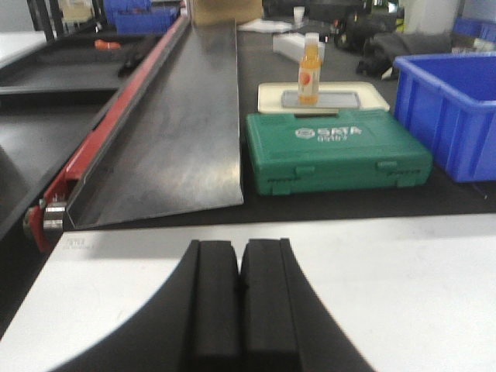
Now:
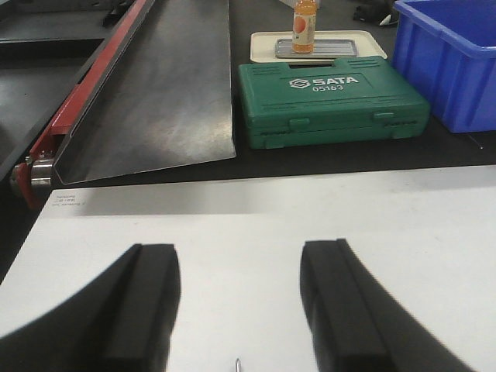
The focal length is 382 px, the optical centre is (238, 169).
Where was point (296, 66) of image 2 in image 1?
[301, 116]
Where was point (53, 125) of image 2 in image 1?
[67, 170]
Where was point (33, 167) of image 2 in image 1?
[46, 210]
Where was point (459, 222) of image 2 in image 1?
[466, 271]
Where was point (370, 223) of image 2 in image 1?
[377, 271]
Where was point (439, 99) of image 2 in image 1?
[441, 149]
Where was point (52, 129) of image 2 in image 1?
[66, 174]
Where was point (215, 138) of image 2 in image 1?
[223, 184]
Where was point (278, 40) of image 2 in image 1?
[284, 92]
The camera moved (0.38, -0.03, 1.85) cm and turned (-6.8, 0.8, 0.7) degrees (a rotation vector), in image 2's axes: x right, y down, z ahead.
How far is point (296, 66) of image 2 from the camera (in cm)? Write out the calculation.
Same point in image 1: (301, 116)
Lens distortion: small
Corrected for the turn = (301, 116) rotated by (6.8, -0.8, -0.7) degrees = (296, 68)
Disparity in y = 68 - 66 = 2 px, too small to triangulate
Depth by eye: about 106.1 cm
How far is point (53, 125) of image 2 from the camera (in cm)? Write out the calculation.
Same point in image 1: (67, 170)
Lens distortion: small
Corrected for the turn = (67, 170) rotated by (6.8, -0.8, -0.7) degrees = (59, 126)
Disparity in x = 59 - 53 = 6 px, too small to triangulate
Depth by eye: about 83.4 cm
